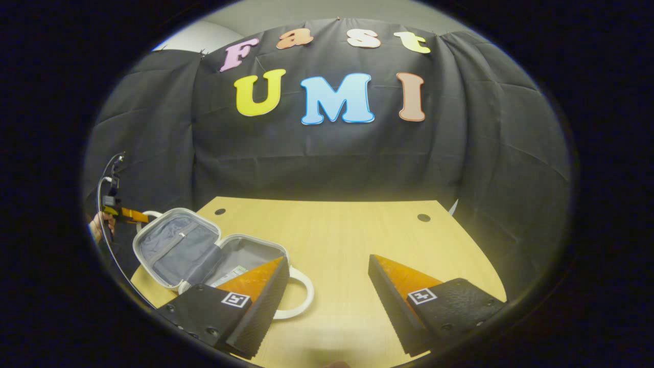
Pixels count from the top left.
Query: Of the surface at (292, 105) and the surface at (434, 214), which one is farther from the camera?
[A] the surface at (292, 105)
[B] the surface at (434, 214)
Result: [A] the surface at (292, 105)
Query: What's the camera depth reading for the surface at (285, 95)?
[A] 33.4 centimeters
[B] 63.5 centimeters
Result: [B] 63.5 centimeters
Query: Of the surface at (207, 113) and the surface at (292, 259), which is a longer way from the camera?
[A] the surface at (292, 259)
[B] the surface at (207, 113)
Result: [B] the surface at (207, 113)
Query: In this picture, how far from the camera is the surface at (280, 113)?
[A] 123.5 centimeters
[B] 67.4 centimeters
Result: [B] 67.4 centimeters
